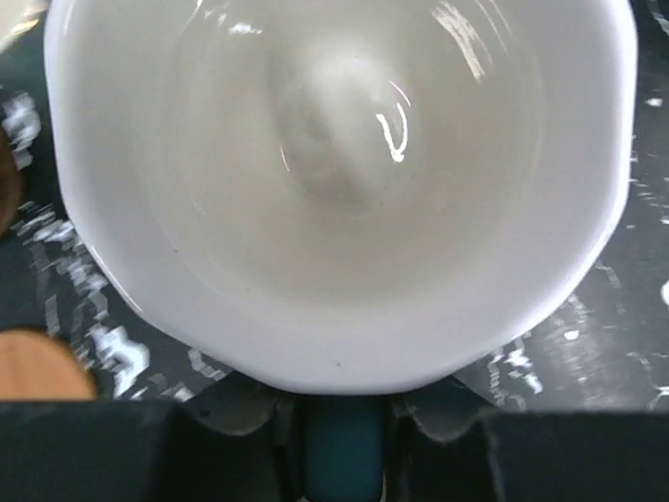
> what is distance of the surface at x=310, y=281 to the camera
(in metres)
0.094 m from the camera.
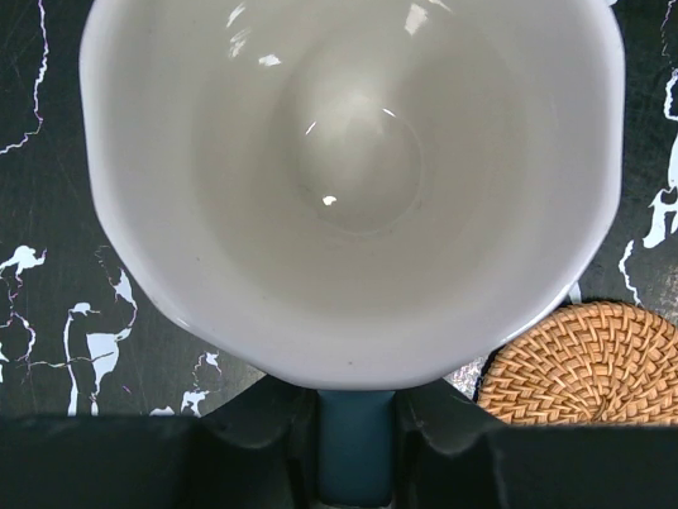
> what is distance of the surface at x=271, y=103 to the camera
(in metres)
0.106 m from the camera.
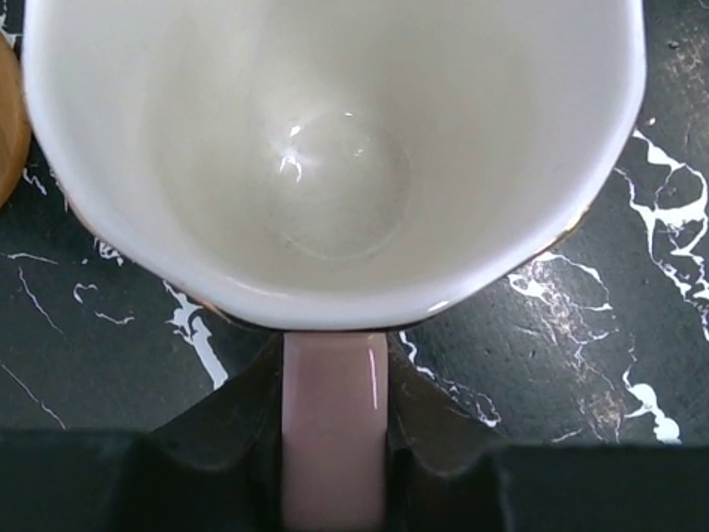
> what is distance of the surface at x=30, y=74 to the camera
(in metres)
0.080 m from the camera.
